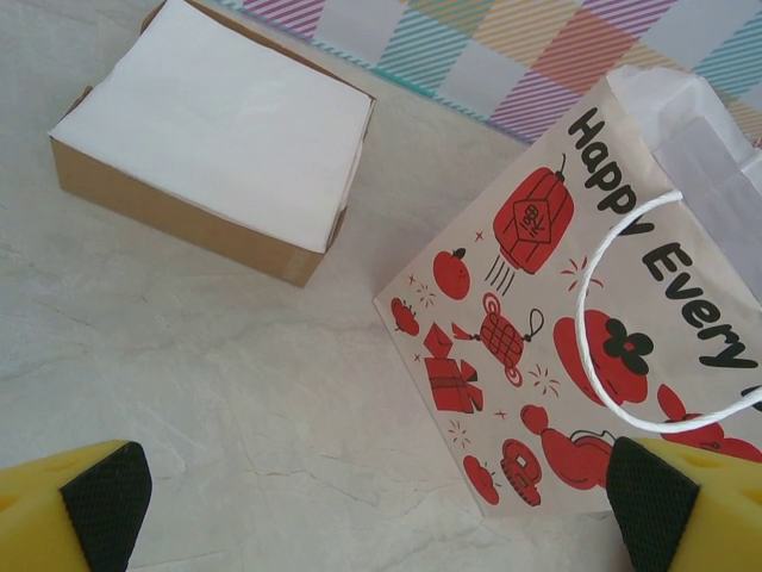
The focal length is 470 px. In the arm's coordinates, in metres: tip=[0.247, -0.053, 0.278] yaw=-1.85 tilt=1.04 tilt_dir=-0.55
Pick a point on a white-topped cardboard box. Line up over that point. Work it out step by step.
White-topped cardboard box: pixel (216, 137)
Spot straight below the gripper: (204, 529)
Error right in the picture ≈ -0.046 m (measured parallel to the ground, though from here the point appears right of the landing spot)
Error up in the picture ≈ 0.273 m
Picture right, in the arm's axes = (cos(yaw), sin(yaw)) = (cos(-1.85), sin(-1.85)) = (-0.276, -0.961)
Picture up, in the arm's axes = (-sin(yaw), cos(yaw)) = (0.961, -0.276)
Move = error right · picture right + error up · picture up = -0.046 · (-0.276, -0.961) + 0.273 · (0.961, -0.276) = (0.275, -0.031) m
Goal = tip + move = (0.247, -0.053) + (0.275, -0.031) = (0.522, -0.084) m
Length of the move = √(0.275² + (-0.031)²) = 0.277 m
Already lined up (within 0.02 m)? 0.277 ≥ 0.02, so no
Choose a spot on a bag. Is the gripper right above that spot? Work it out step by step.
Bag: pixel (525, 381)
Spot straight below the gripper: (204, 529)
Error right in the picture ≈ 0.171 m
Error up in the picture ≈ 0.083 m
Picture right, in the arm's axes = (cos(yaw), sin(yaw)) = (cos(-1.85), sin(-1.85)) = (-0.276, -0.961)
Picture up, in the arm's axes = (-sin(yaw), cos(yaw)) = (0.961, -0.276)
Move = error right · picture right + error up · picture up = 0.171 · (-0.276, -0.961) + 0.083 · (0.961, -0.276) = (0.033, -0.187) m
Goal = tip + move = (0.247, -0.053) + (0.033, -0.187) = (0.280, -0.240) m
Length of the move = √(0.033² + (-0.187)²) = 0.190 m
Lined up (within 0.02 m)? 0.190 ≥ 0.02, so no
